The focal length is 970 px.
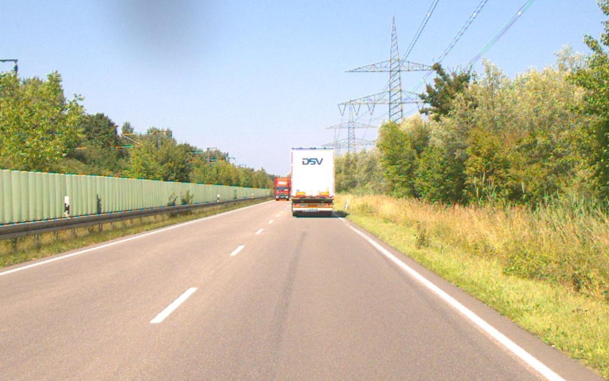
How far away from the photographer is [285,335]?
1028 centimetres

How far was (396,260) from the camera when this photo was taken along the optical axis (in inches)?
851

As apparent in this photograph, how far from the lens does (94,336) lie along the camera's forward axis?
10.2 meters

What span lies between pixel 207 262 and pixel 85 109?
1809cm

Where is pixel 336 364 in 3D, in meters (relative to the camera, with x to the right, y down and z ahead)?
(0.29, 1.47, 8.56)

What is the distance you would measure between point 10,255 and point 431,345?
1523cm

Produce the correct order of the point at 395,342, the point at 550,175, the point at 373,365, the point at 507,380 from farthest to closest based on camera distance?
the point at 550,175
the point at 395,342
the point at 373,365
the point at 507,380

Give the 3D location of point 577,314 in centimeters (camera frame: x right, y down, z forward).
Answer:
(317, 137, 1114)

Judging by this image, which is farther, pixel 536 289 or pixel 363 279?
pixel 363 279

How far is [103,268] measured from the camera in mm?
19332

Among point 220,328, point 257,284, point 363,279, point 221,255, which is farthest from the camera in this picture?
point 221,255

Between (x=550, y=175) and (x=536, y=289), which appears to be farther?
(x=550, y=175)

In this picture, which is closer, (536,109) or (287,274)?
(287,274)

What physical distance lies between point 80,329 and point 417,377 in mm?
4392

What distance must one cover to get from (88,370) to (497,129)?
113 feet

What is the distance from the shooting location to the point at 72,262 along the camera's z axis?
69.1 ft

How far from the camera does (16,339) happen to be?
10059mm

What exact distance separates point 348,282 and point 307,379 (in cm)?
839

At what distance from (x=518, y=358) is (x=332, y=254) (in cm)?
1462

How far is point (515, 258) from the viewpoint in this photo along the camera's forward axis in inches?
775

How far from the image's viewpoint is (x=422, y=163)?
55.1m

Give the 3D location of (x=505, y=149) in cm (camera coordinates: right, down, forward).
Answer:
(852, -167, 4089)

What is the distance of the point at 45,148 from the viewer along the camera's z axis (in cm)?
3602
